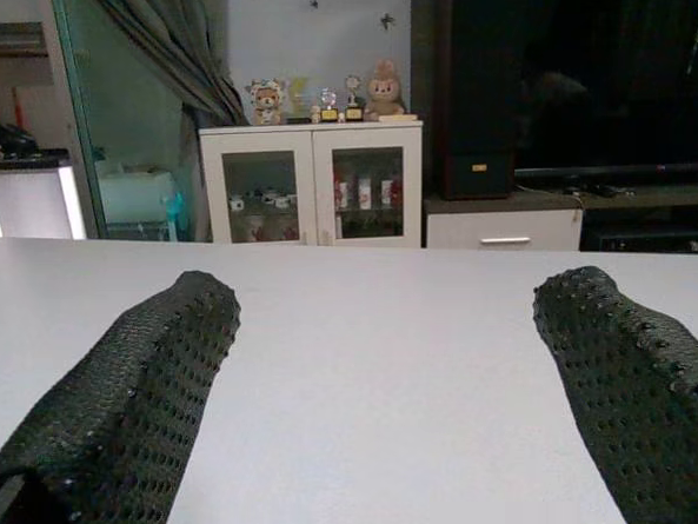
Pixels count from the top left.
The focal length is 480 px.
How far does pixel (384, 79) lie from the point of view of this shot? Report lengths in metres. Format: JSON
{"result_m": 1.419}
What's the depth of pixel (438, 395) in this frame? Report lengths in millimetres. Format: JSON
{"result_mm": 382}
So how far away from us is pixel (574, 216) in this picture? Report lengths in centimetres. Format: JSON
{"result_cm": 129.0}
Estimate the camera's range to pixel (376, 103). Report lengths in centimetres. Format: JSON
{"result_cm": 144.0}
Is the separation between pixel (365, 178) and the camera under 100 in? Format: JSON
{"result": true}
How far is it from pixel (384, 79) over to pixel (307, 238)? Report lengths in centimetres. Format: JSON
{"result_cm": 53.4}
